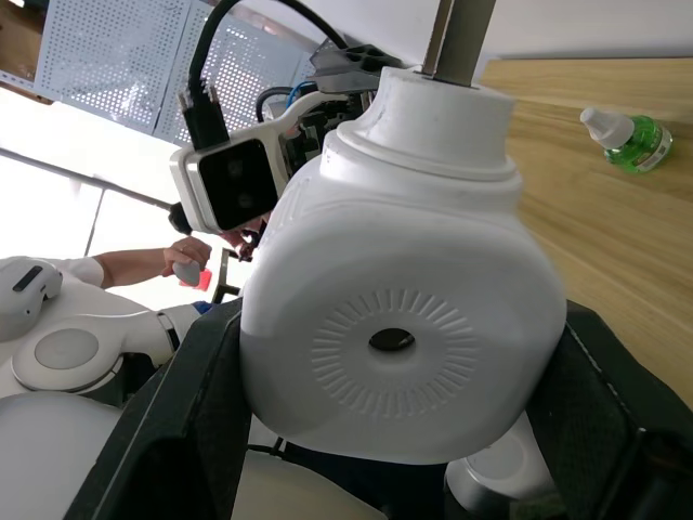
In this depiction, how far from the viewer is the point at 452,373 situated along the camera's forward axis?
0.257 feet

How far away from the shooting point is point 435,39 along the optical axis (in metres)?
0.070

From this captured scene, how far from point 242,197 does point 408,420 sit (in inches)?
6.14

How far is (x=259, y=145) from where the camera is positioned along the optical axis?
0.713ft

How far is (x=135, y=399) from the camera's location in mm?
66

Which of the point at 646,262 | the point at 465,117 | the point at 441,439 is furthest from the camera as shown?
the point at 646,262

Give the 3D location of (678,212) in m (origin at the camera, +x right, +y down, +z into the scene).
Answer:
(0.241, -0.033, 0.306)

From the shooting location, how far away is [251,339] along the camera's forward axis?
74 mm

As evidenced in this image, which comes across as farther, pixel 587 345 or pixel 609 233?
pixel 609 233

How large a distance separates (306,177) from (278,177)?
0.487 feet

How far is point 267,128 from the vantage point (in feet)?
0.718

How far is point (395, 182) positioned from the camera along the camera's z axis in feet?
0.220

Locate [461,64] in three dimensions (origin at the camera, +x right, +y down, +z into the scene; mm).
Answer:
(19, -32, 69)

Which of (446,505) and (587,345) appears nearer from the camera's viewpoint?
(587,345)

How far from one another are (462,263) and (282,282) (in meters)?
0.029

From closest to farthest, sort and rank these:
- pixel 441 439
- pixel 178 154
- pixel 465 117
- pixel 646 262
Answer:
pixel 465 117 < pixel 441 439 < pixel 178 154 < pixel 646 262

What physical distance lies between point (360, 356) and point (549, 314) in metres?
0.034

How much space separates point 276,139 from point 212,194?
0.046 meters

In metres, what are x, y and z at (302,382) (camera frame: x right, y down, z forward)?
(-0.009, 0.023, 0.079)

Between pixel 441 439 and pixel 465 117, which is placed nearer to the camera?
pixel 465 117

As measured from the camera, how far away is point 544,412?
0.271 ft

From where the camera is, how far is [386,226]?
0.214 ft
